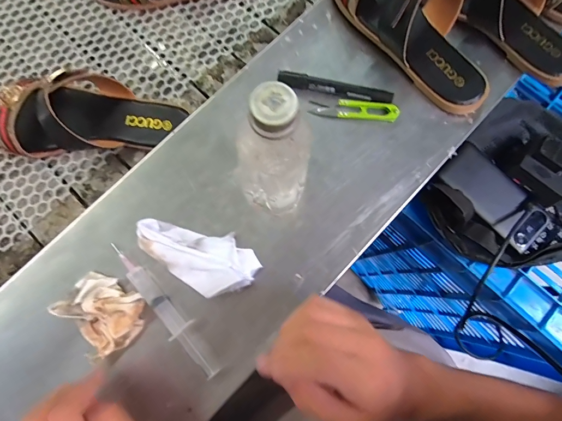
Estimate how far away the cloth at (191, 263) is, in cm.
34.3
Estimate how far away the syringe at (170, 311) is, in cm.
33.2
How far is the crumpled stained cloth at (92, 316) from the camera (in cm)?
32.2
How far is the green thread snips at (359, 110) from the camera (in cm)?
38.1
